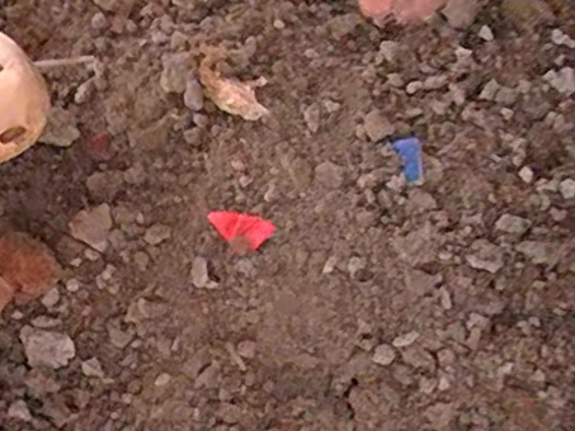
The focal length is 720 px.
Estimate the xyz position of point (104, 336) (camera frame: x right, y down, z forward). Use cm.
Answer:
(-11.8, 7.9, 45.6)

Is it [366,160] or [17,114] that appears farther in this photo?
[366,160]

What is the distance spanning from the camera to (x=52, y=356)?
1.473 feet

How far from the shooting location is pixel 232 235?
481mm

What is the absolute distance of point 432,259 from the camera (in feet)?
1.568

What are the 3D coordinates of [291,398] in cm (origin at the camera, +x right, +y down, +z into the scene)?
(0.2, 11.3, 44.2)

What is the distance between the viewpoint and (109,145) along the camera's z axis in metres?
0.503

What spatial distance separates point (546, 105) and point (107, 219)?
323 millimetres

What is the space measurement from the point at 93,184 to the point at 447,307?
0.253 m

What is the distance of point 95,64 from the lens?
52.5cm

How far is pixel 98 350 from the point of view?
1.485 feet

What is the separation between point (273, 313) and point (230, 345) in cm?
3.4

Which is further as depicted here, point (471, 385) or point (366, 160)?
point (366, 160)

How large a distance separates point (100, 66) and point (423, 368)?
1.023 feet

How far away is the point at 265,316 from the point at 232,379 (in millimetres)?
45

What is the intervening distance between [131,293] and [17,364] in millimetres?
84

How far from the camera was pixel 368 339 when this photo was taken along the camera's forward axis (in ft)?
1.493

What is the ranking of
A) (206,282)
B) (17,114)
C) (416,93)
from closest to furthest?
(17,114), (206,282), (416,93)

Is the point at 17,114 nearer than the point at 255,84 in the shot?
Yes

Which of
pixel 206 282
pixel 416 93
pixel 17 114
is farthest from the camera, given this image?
pixel 416 93

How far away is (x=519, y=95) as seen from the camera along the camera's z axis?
53.0 cm

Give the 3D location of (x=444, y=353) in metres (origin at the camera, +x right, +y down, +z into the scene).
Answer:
(0.099, 0.087, 0.460)

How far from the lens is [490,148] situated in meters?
0.517
